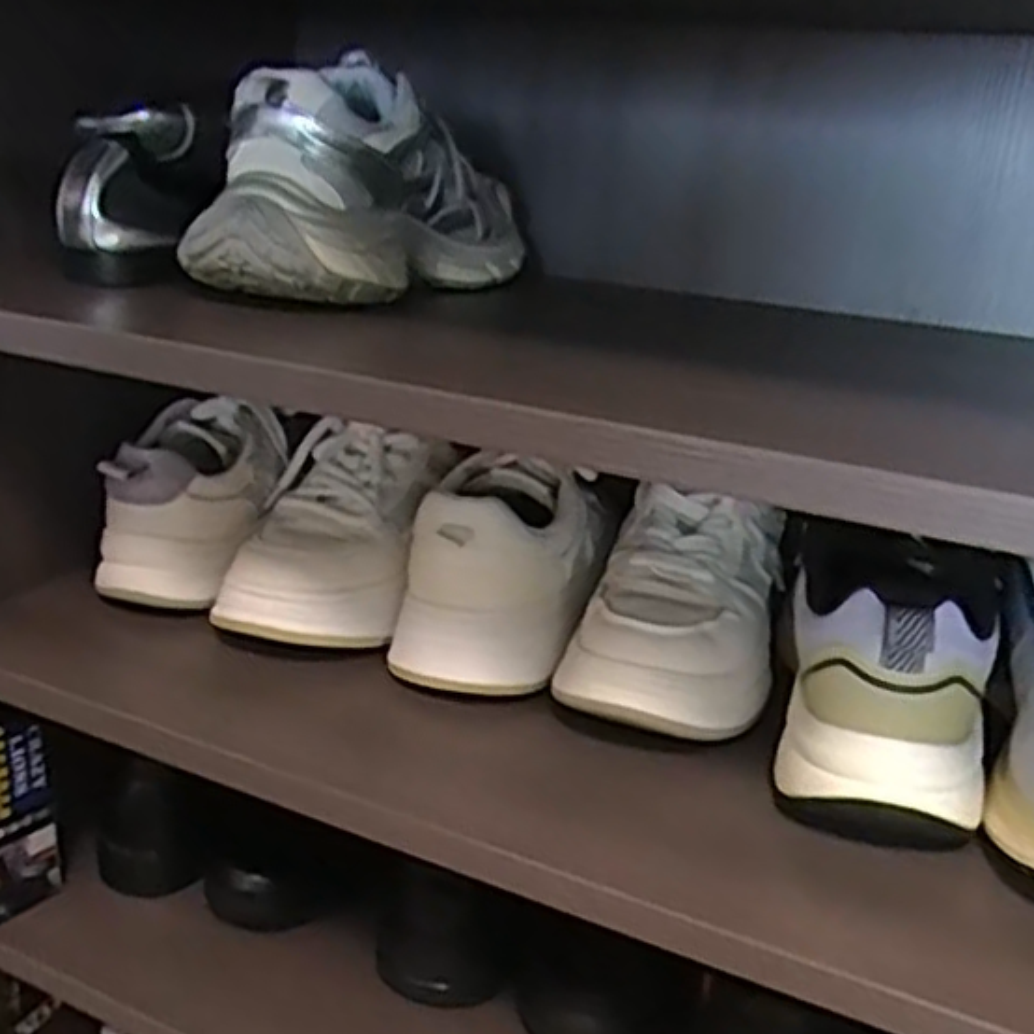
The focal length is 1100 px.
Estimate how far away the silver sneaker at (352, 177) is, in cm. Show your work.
Edges: (176, 247), (525, 247)
Physical size parallel to the image plane ≈ 18.6 cm
Size in pixels = 525 - 176 = 349 px
Depth = focal length × physical size / size in pixels = 1100 × 18.6 / 349 = 58.6 cm
